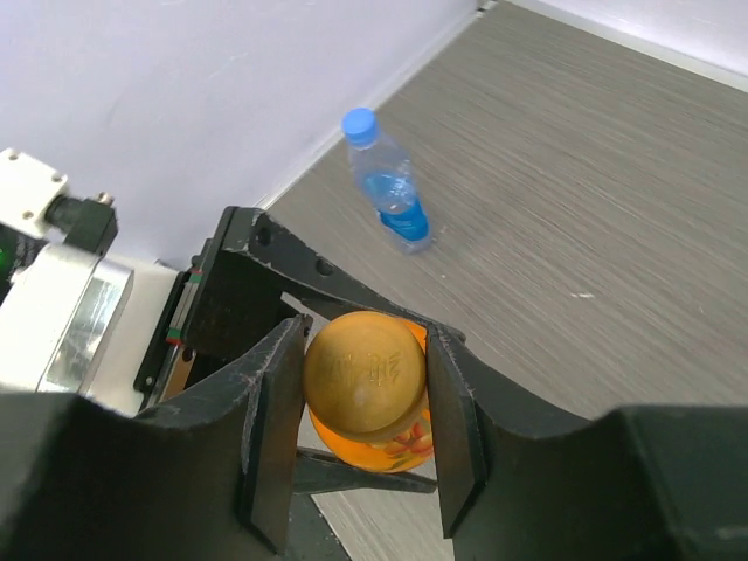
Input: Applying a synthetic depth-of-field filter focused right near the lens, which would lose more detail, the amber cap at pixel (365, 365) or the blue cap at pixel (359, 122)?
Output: The blue cap.
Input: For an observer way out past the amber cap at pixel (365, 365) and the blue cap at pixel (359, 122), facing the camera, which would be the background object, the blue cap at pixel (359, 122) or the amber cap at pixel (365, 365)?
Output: The amber cap.
